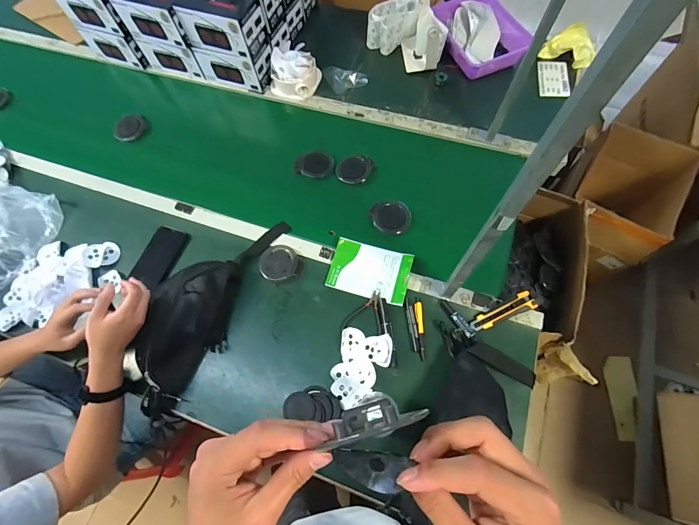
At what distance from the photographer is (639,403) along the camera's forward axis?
49.30 inches

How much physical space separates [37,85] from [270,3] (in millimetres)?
878

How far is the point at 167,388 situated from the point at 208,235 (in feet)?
1.162

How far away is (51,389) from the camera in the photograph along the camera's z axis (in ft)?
2.625

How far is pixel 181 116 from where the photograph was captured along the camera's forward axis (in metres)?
1.163

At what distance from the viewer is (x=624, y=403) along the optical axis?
1282mm

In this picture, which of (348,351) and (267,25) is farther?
(267,25)

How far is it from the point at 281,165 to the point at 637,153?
1319mm

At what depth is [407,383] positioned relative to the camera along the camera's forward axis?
2.145ft

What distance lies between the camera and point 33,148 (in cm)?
112.4

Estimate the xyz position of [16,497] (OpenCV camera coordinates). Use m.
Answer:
(-0.549, 0.387, 0.537)

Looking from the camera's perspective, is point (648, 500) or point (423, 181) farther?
point (648, 500)

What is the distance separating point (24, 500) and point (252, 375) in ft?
1.311

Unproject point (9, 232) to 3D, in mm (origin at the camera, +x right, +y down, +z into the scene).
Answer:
(-826, -72, 797)

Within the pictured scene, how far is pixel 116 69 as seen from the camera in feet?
3.678

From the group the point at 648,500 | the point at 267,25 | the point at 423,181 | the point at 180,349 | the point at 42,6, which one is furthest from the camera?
the point at 42,6

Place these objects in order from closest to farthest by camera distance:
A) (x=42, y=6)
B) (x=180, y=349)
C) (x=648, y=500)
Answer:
(x=180, y=349)
(x=648, y=500)
(x=42, y=6)

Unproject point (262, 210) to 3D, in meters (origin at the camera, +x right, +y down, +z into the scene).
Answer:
(-0.308, -0.183, 1.176)

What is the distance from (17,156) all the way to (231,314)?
32.42 inches

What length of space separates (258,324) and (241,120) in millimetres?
758

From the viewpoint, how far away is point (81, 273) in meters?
0.767

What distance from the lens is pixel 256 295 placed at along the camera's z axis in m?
0.742

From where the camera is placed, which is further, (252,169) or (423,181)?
(252,169)
